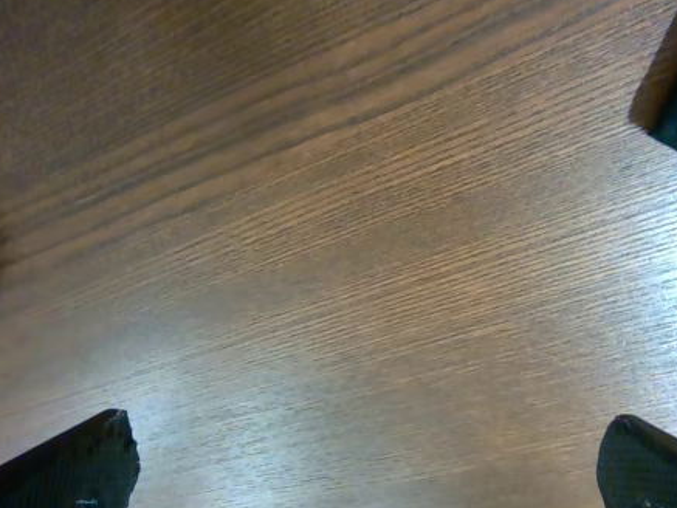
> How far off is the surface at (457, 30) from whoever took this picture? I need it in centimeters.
Somewhere near 17.5 cm.
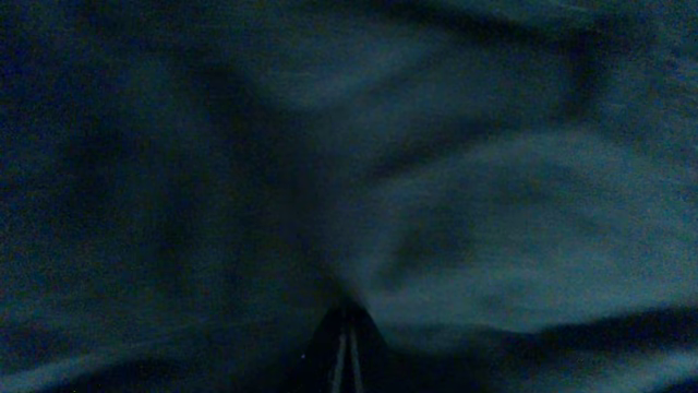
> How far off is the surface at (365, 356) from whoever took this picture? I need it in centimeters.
Somewhere near 6.5 cm.
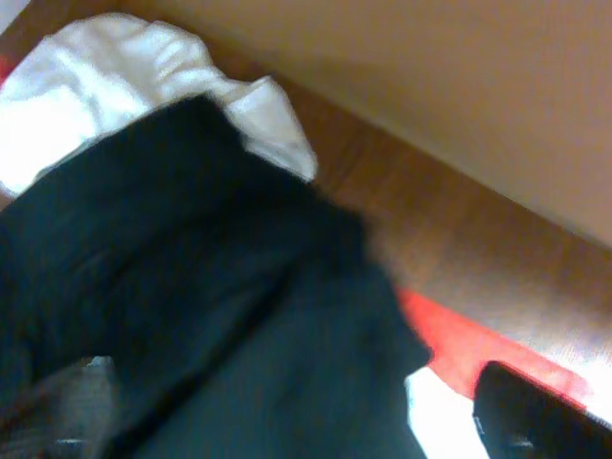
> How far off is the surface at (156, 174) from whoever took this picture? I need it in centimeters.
Somewhere near 35.1 cm.
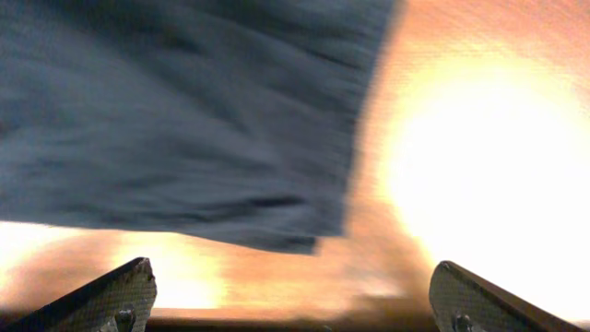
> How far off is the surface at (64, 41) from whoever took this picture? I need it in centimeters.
Somewhere near 20.3 cm.
